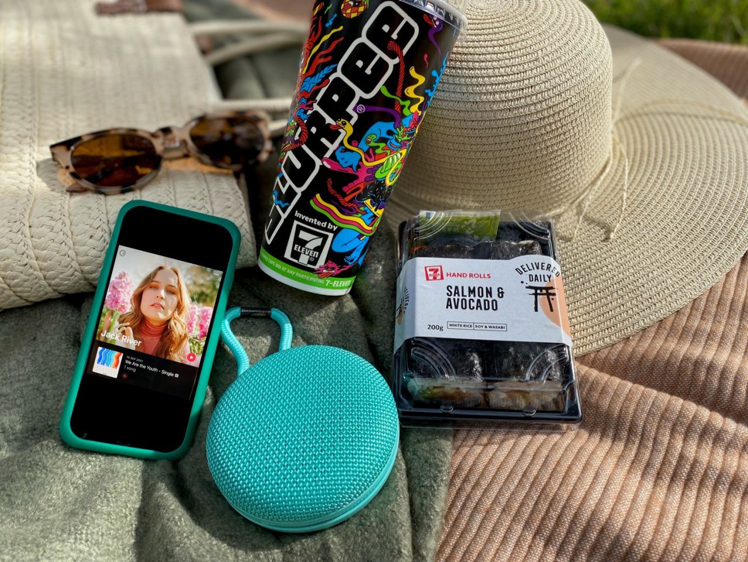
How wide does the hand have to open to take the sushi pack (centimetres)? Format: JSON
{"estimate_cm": 9.3}
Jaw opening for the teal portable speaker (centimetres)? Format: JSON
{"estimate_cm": 9.7}
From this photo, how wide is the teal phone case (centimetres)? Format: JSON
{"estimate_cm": 7.1}
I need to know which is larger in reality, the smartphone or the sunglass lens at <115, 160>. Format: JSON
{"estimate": "smartphone"}
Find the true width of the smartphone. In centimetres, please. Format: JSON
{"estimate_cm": 7.2}
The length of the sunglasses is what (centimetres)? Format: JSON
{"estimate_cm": 13.2}
